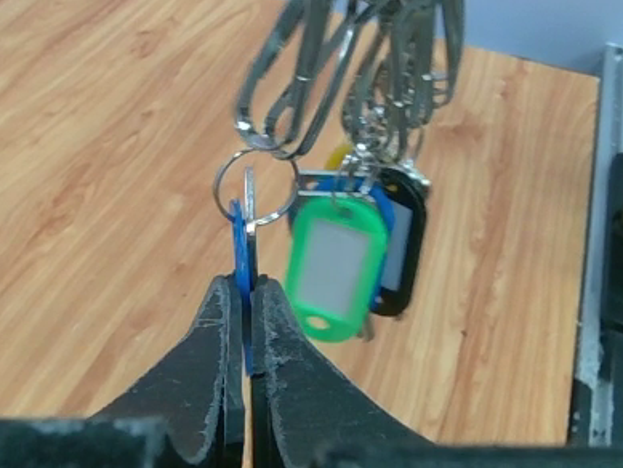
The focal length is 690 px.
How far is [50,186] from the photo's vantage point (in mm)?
513

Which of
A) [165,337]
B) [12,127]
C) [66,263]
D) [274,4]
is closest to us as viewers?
[165,337]

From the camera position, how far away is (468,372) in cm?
44.1

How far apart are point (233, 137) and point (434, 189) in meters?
0.172

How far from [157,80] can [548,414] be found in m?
0.429

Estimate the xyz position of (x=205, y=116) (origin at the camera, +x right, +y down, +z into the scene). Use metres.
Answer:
(-0.093, -0.103, 0.601)

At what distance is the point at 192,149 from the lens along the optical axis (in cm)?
56.5

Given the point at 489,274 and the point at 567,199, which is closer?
the point at 489,274

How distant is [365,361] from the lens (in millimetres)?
438

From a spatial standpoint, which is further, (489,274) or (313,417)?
(489,274)

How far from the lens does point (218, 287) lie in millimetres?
136

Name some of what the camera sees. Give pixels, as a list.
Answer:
- dark tag (409, 241)
- green tag (335, 265)
- blue tag (241, 250)

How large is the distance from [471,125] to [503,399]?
0.285m

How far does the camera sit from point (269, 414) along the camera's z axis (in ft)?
0.260

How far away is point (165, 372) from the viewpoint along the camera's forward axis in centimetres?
9.3

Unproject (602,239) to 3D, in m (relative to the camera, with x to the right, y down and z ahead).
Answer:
(0.219, 0.004, 0.542)

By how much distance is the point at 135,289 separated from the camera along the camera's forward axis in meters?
0.454

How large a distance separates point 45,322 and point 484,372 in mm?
276
